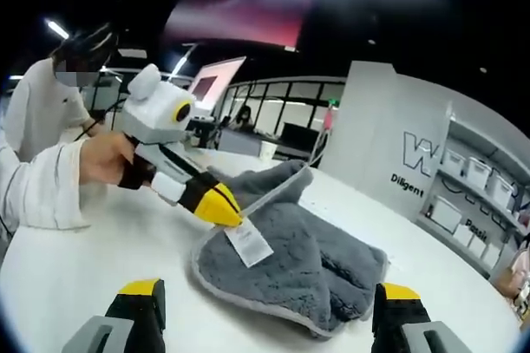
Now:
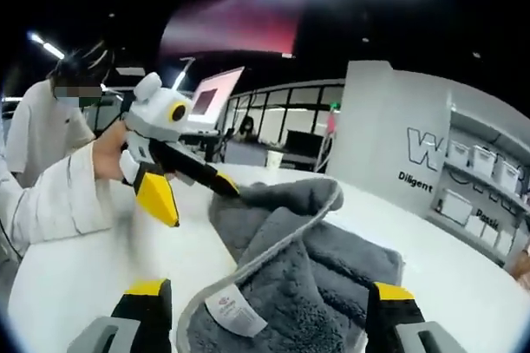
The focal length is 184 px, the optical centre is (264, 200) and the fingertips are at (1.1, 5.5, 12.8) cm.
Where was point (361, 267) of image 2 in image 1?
[344, 261]
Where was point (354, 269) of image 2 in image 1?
[337, 262]
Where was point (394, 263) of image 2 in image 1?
[378, 260]
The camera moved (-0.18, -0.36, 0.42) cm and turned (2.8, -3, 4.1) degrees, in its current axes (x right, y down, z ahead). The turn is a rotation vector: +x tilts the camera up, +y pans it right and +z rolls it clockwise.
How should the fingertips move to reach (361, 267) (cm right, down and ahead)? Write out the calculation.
Match in image 1: (344, 261)
Lens distortion: too large to triangulate
Depth ≈ 18.6 cm
Right of the camera ≈ 11.4 cm
Down from the camera ≈ 8.0 cm
From the fingertips = (right, down, depth) − fingertips = (11.4, 8.0, 18.6) − (1.1, 5.5, 12.8) = (10.3, 2.5, 5.8) cm
Would the fingertips close on that exact spot? no
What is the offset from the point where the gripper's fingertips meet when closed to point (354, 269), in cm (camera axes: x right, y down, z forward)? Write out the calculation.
Match in image 1: (337, 262)
Lens distortion: too large to triangulate
Depth ≈ 18.2 cm
Right of the camera ≈ 10.2 cm
Down from the camera ≈ 7.9 cm
From the fingertips = (right, down, depth) − fingertips = (10.2, 7.9, 18.2) − (1.1, 5.5, 12.8) = (9.1, 2.4, 5.4) cm
Would the fingertips close on that exact spot? no
